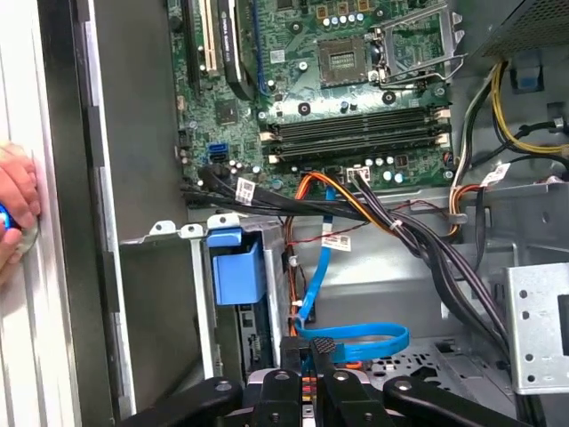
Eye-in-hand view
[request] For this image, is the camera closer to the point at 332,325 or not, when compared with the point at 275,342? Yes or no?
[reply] No.
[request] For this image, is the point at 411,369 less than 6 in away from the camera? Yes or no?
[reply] No.
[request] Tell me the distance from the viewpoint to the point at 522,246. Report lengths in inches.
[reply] ~8.3 in.
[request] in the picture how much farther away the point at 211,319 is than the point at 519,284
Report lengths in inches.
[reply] ~1.2 in.
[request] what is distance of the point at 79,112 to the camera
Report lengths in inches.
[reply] ~7.0 in.
